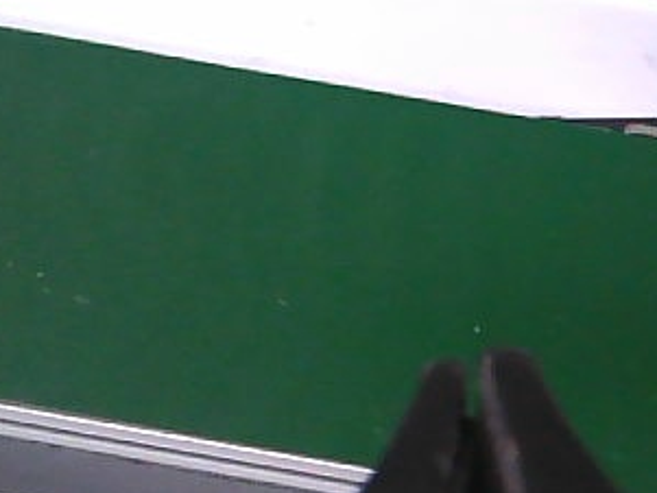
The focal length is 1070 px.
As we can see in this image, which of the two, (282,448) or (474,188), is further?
(474,188)

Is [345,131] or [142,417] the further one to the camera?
[345,131]

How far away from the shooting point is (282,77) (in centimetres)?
41.0

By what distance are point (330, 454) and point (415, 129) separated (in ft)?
0.425

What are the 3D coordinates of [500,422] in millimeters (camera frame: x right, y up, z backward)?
(15, -15, -95)

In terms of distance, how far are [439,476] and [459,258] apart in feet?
0.914

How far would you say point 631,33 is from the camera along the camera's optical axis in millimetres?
521

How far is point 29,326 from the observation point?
0.350 meters

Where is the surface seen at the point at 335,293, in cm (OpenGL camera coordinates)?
(0.2, -1.5, -35.6)

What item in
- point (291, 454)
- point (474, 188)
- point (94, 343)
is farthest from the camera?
point (474, 188)

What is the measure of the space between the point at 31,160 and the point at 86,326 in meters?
0.072

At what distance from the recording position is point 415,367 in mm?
340

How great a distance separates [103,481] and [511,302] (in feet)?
0.461

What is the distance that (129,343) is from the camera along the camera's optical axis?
34.6 cm

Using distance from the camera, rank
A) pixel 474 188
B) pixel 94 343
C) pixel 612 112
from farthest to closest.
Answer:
pixel 612 112 → pixel 474 188 → pixel 94 343

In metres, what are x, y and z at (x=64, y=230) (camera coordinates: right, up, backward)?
(-0.086, 0.006, -0.371)

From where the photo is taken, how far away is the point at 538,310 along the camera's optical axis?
35.1cm

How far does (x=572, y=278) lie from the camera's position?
0.358 meters

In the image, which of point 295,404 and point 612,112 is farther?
point 612,112

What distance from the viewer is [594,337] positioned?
345mm

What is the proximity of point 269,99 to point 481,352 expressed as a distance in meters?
0.129

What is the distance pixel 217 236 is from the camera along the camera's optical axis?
0.369 m

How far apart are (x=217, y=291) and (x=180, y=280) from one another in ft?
0.042
